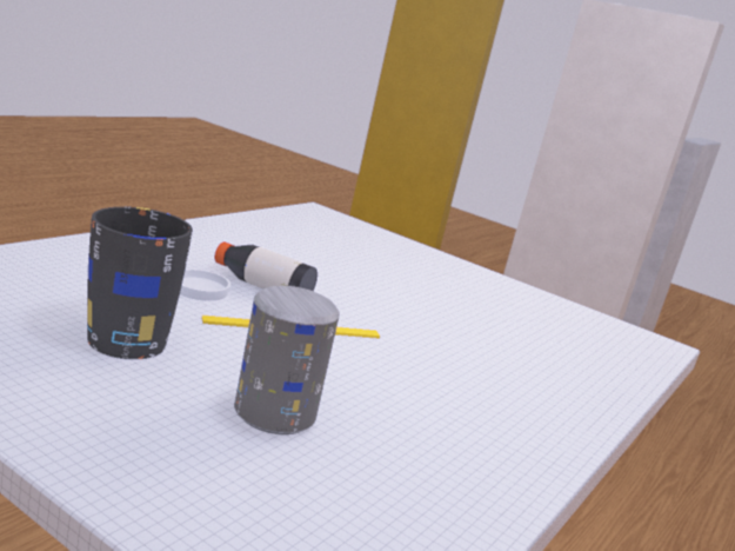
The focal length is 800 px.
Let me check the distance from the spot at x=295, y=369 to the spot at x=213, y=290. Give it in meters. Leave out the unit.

0.319

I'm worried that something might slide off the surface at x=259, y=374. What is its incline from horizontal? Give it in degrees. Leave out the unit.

90

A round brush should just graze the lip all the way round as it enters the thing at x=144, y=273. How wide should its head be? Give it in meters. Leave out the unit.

0.086

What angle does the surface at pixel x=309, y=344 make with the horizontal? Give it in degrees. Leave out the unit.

90

